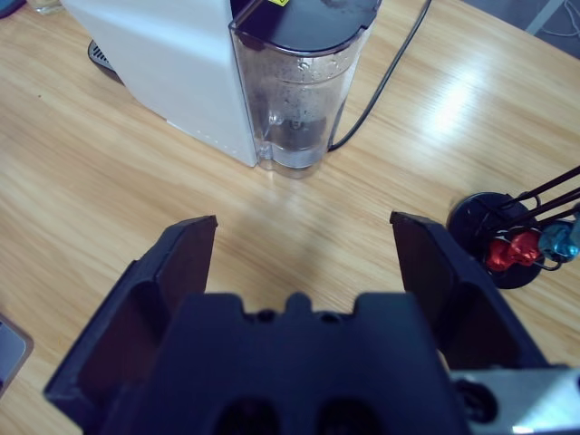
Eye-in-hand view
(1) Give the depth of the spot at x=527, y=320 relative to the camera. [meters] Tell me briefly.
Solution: Around 0.283 meters.
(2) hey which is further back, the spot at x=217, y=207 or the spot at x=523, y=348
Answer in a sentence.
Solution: It's the spot at x=217, y=207.
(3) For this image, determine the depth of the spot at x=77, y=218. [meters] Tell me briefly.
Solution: 0.291 meters.
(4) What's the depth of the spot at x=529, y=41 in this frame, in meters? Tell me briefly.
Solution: About 0.393 meters.
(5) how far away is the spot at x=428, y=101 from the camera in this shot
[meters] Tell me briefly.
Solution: Estimated at 0.354 meters.
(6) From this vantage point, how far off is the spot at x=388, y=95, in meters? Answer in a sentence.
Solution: The depth is 0.354 meters.
